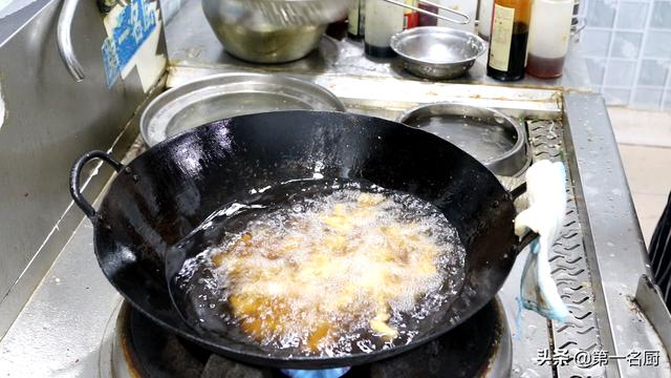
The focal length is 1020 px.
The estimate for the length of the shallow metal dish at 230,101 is 10.5 inches.
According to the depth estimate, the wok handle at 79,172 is 38.8 inches from the camera.
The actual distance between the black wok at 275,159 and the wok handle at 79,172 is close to 10.9 inches.
